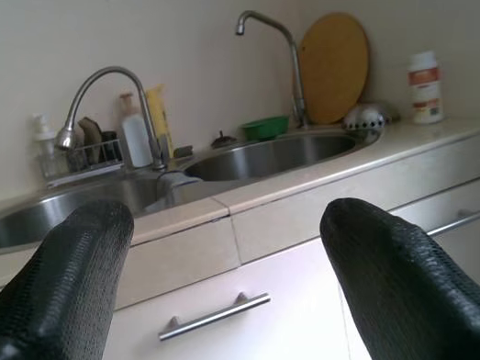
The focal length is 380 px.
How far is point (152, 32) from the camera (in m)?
0.951
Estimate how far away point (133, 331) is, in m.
0.455
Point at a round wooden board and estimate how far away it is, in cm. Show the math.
Pixel: (334, 66)
Edges: (334, 13), (334, 122)
Size in the image = 122 − 13 = 109 px
Actual size ≈ 27.1 cm
Depth = focal length × actual size ÷ size in the image = 380 × 27.1 ÷ 109 = 94.5 cm
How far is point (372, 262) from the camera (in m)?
0.075
